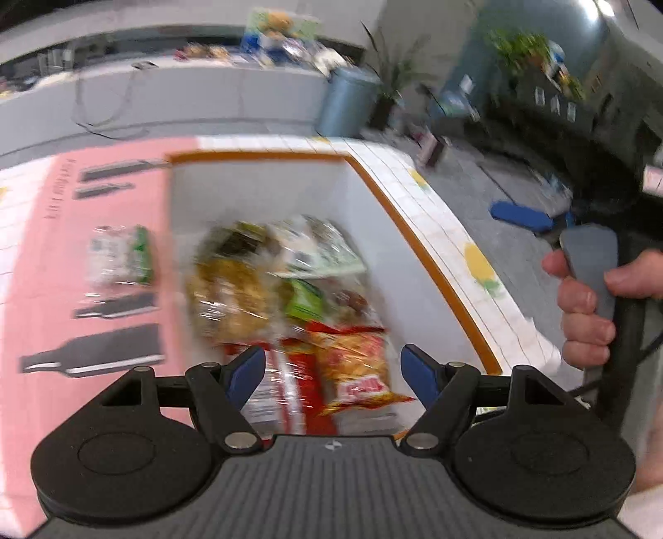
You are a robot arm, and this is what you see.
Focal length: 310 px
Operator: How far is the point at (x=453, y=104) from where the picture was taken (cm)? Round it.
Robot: about 183 centimeters
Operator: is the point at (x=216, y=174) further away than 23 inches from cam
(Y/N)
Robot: N
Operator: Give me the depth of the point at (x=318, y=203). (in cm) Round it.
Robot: about 39 centimeters
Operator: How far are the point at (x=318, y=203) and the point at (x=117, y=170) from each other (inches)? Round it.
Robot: about 13 inches
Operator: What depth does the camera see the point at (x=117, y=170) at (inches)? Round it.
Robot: about 15 inches
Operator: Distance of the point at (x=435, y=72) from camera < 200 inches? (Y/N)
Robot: Y
